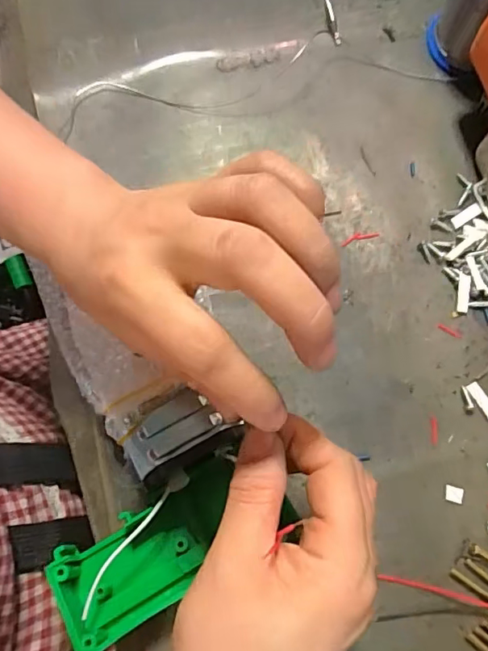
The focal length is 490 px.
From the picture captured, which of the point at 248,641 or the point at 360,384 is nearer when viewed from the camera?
the point at 248,641

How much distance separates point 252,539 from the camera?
166 mm

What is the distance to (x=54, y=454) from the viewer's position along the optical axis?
314mm

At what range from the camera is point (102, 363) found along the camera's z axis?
10.25 inches

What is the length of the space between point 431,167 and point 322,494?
24.7 centimetres

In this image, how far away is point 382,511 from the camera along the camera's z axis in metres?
0.263

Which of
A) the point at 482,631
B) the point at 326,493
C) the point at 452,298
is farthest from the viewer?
the point at 452,298

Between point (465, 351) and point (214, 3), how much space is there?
0.997 ft

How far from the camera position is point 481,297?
301 mm

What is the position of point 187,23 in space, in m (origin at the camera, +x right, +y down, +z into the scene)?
(-0.040, -0.213, 0.361)

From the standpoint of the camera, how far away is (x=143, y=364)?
261 mm

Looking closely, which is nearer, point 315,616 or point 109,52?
point 315,616

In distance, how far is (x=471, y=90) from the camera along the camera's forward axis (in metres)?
0.348

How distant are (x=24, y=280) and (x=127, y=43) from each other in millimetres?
631

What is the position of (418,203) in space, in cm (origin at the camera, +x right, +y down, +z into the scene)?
(11.1, -7.6, 32.1)

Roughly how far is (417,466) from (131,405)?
15.9cm

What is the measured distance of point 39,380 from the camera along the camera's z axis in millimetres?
402

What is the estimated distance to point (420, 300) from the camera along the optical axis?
0.301 m

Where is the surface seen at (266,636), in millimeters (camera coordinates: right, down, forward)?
(7, 98, 150)

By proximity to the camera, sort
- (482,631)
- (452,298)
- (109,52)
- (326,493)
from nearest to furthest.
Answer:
(326,493) → (482,631) → (452,298) → (109,52)

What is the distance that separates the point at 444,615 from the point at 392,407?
108mm

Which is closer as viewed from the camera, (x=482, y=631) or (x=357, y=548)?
(x=357, y=548)

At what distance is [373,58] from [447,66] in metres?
0.052
